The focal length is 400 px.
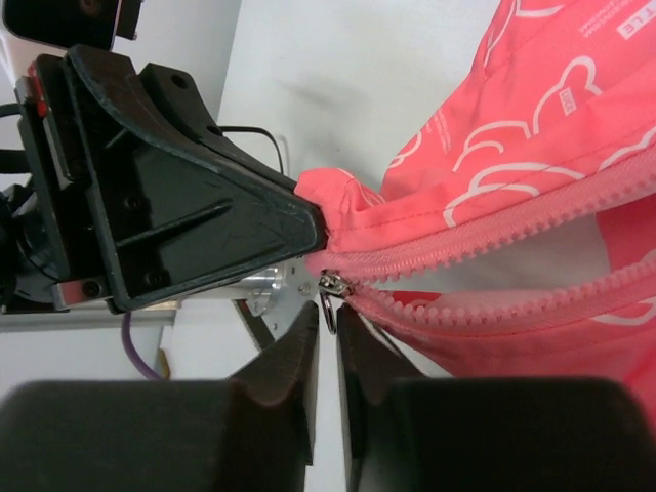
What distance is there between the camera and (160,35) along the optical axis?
569 mm

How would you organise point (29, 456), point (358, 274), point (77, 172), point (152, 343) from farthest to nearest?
point (152, 343) → point (77, 172) → point (358, 274) → point (29, 456)

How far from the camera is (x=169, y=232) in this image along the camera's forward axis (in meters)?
0.154

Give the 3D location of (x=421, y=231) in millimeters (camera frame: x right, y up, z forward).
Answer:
(26, 5, 117)

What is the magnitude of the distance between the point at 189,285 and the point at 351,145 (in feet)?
0.637

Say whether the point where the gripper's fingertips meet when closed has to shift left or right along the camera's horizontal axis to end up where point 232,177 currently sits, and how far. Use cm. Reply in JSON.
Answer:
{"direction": "left", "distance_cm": 3.2}

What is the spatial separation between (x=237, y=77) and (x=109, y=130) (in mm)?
413

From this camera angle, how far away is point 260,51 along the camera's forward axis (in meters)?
0.464

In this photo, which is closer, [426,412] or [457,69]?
[426,412]

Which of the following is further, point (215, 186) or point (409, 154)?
point (409, 154)

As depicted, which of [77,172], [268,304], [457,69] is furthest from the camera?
[268,304]

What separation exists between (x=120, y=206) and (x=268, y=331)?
0.266m

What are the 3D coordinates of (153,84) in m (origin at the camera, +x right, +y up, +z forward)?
(-0.074, 0.068, 0.166)

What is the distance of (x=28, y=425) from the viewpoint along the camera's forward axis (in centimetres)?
3.2

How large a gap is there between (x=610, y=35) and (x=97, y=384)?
0.623 feet

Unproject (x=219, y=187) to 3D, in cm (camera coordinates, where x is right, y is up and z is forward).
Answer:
(-4.0, 2.2, 14.2)

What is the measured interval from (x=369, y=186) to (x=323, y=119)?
0.304 ft

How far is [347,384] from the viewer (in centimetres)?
7.6

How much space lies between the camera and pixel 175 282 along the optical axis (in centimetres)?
15.3

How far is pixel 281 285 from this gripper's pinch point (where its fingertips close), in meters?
0.220

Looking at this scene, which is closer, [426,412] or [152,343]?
[426,412]

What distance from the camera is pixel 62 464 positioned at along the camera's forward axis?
0.098ft

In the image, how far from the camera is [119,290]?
146mm

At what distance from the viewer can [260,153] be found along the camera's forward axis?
44.3 cm

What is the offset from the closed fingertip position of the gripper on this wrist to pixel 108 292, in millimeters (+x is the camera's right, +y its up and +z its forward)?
(-84, 6, 4)

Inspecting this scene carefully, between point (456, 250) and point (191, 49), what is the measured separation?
24.21 inches

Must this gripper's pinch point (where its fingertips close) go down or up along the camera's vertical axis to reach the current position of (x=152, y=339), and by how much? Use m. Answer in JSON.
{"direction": "down", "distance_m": 0.152}
